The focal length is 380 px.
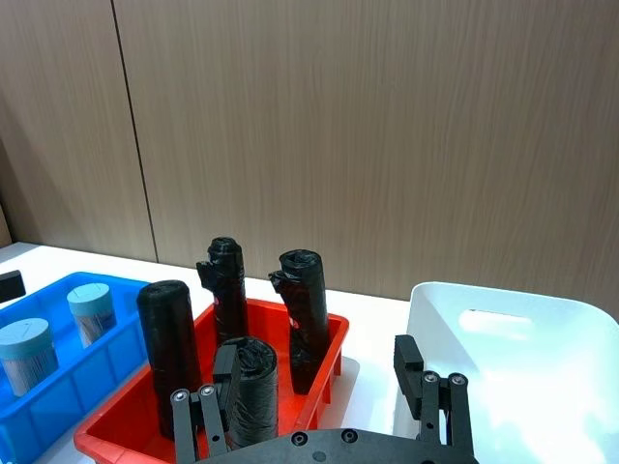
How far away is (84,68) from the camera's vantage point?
647 mm

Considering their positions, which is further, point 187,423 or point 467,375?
point 467,375

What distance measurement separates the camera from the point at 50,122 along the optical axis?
708 mm

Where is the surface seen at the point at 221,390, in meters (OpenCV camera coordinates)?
(-0.032, 0.058, 0.139)

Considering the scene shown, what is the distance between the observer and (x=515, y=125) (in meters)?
0.49

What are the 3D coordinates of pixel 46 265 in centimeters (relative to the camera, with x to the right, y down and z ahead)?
(-51.9, 6.5, 75.1)

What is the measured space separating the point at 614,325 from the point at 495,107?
28.7 centimetres

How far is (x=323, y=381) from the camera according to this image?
1.181 ft

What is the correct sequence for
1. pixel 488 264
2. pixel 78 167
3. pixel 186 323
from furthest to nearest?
pixel 78 167, pixel 488 264, pixel 186 323

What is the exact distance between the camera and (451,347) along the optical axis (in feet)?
1.51

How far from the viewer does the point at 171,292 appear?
1.085ft

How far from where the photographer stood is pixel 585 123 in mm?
470

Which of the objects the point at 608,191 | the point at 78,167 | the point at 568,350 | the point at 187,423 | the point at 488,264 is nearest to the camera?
the point at 187,423

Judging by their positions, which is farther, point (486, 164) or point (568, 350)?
point (486, 164)

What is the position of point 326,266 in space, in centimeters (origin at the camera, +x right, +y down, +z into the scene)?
(3.2, 5.8, 65.3)

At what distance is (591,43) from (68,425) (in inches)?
28.13

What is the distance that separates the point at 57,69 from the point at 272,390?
70.6 centimetres

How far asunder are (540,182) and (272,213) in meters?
0.40

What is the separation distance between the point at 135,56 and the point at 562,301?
693 millimetres

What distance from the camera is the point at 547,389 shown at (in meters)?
0.43

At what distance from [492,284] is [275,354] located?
1.451ft

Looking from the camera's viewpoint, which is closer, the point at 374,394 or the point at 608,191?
the point at 374,394

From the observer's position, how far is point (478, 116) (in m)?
0.50
